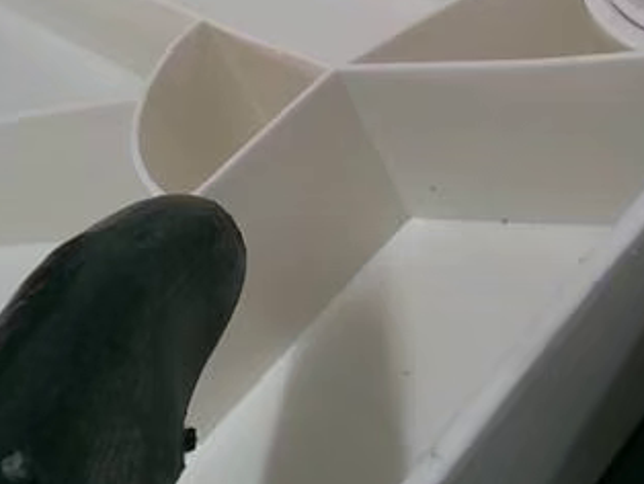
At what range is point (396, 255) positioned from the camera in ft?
0.47

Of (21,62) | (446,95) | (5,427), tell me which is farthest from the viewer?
(21,62)

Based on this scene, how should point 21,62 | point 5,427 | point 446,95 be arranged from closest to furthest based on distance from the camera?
point 5,427, point 446,95, point 21,62

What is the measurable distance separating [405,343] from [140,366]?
2.51 inches

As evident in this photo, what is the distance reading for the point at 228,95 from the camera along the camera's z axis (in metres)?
0.15

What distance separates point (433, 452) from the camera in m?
0.07

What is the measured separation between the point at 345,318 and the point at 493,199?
0.101ft

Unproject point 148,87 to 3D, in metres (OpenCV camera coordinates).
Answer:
(-0.030, -0.027, 0.147)

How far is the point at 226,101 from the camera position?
153 mm

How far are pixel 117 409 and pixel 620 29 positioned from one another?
74mm

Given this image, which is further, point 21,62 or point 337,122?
point 21,62

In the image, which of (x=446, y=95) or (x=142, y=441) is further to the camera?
(x=446, y=95)

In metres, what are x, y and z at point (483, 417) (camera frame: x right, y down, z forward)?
(0.014, 0.015, 0.070)

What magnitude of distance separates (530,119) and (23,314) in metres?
0.07

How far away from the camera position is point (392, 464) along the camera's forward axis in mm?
118

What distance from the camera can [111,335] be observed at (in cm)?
7.3

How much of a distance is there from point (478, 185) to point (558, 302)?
5.6 cm

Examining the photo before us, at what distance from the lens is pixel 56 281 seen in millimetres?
76

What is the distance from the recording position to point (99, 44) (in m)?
0.21

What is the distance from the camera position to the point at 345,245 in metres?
0.14

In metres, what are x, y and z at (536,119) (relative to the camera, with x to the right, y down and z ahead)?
(0.030, -0.017, 0.113)
